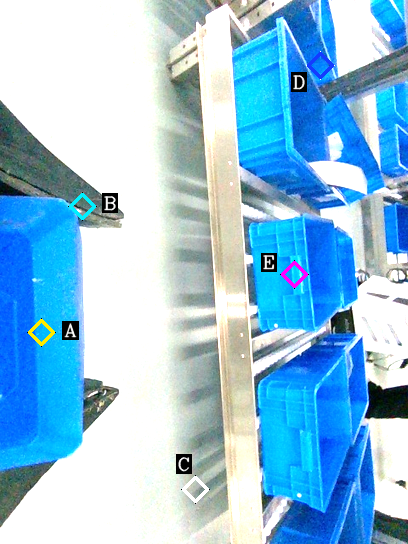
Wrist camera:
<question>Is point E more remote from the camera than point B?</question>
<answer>Yes.</answer>
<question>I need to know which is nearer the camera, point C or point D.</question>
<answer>Point C.</answer>
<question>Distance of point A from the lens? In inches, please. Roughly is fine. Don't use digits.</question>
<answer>Two inches.</answer>
